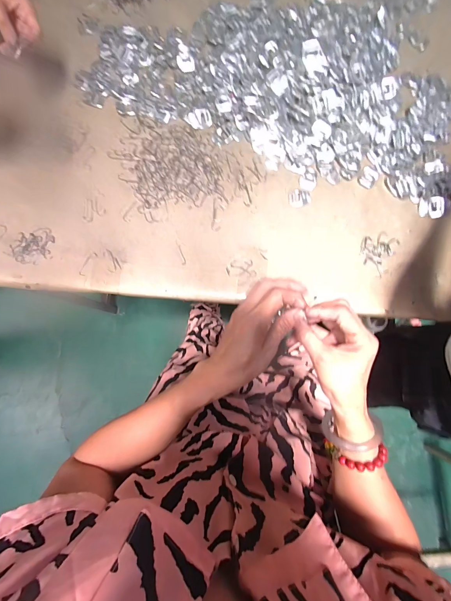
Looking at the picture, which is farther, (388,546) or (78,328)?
(78,328)

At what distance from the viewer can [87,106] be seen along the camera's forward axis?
1.671 ft

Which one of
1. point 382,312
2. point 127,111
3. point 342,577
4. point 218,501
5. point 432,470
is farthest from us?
point 432,470

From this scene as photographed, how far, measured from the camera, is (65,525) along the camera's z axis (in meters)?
0.22

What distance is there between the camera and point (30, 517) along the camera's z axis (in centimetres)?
22.8

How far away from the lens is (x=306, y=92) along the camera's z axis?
48.6 cm

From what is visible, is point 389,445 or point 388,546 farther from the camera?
point 389,445

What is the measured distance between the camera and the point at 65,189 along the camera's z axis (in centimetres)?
48.6

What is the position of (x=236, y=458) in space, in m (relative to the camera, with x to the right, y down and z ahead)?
(0.014, 0.197, 0.350)

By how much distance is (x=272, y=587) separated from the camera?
0.666ft

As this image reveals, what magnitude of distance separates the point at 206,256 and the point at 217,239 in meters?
0.04

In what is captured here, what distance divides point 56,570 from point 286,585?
15.8cm

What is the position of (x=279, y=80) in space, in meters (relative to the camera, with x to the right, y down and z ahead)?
(0.095, -0.384, 0.476)

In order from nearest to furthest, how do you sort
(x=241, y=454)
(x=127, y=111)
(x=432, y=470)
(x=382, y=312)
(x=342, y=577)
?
(x=342, y=577), (x=241, y=454), (x=382, y=312), (x=127, y=111), (x=432, y=470)

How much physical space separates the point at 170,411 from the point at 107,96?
0.57 meters

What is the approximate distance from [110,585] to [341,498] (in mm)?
274

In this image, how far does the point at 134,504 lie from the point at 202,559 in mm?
67

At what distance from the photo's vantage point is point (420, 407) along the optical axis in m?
0.49

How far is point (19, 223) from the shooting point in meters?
0.48

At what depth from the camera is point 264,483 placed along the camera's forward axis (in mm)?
345

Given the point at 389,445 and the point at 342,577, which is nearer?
the point at 342,577

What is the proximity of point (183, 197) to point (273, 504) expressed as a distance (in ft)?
1.52

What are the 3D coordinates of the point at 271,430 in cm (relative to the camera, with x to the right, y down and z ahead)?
(6.8, 19.1, 41.0)
